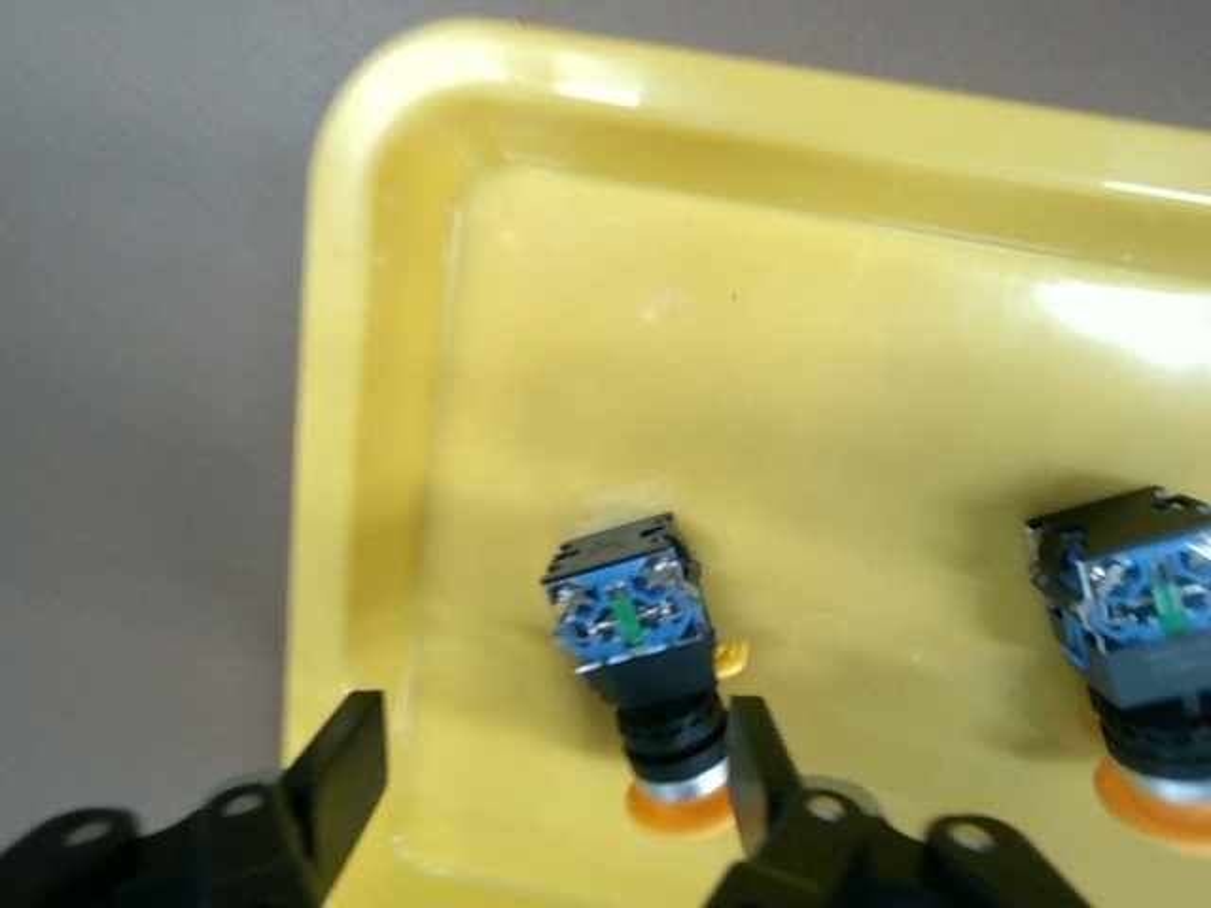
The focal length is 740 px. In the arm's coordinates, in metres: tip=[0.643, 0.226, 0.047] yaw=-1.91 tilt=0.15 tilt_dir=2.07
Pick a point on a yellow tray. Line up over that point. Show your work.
Yellow tray: pixel (852, 322)
Where the gripper would land: (573, 680)
Offset right in the image ≈ 0.068 m
Offset up in the image ≈ 0.086 m
Image right, in the arm's axes = (cos(yaw), sin(yaw)) = (cos(-1.91), sin(-1.91)) = (-0.333, -0.943)
Image up, in the arm's axes = (-sin(yaw), cos(yaw)) = (0.943, -0.333)
Move = offset right × image right + offset up × image up = 0.068 × (-0.333, -0.943) + 0.086 × (0.943, -0.333) = (0.058, -0.093) m
New position = tip + move = (0.643, 0.226) + (0.058, -0.093) = (0.701, 0.133) m
Distance to move = √(0.058² + (-0.093)²) = 0.110 m
Lined up already (within 0.02 m)? 0.110 ≥ 0.02, so no
